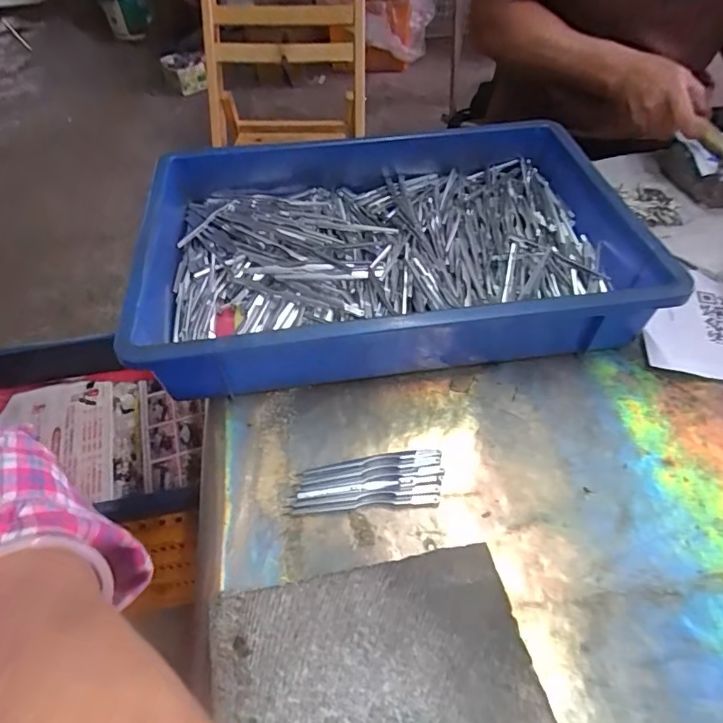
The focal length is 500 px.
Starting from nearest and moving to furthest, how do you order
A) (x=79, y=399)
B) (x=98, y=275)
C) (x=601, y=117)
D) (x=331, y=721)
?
(x=331, y=721) → (x=601, y=117) → (x=79, y=399) → (x=98, y=275)

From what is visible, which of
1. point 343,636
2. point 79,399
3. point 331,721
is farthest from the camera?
point 79,399

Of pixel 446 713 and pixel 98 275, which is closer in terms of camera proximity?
pixel 446 713

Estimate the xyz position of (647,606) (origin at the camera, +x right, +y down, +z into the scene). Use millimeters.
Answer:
(175, 150, 303)

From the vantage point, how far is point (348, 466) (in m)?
0.370

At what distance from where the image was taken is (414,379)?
42.4 centimetres

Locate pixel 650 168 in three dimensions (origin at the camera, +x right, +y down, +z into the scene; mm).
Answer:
(355, -238, 610)

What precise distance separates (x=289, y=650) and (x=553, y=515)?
0.651 feet

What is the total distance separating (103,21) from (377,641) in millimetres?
2599

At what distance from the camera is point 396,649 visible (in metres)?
0.244

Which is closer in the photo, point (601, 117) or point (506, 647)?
point (506, 647)

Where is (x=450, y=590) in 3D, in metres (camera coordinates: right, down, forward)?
(0.047, 0.120, 0.260)

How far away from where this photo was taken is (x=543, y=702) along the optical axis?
0.228 metres

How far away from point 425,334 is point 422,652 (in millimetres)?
208

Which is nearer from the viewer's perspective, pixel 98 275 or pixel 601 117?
pixel 601 117

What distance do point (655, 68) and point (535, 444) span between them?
0.470 meters

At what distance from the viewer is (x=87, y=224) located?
1560 mm

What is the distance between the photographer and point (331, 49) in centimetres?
106.0

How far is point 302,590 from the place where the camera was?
26.3 centimetres

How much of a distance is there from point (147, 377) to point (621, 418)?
0.653 m

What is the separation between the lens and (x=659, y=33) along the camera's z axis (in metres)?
0.704

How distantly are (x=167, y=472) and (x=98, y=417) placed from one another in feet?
0.501

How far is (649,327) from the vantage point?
1.412 ft
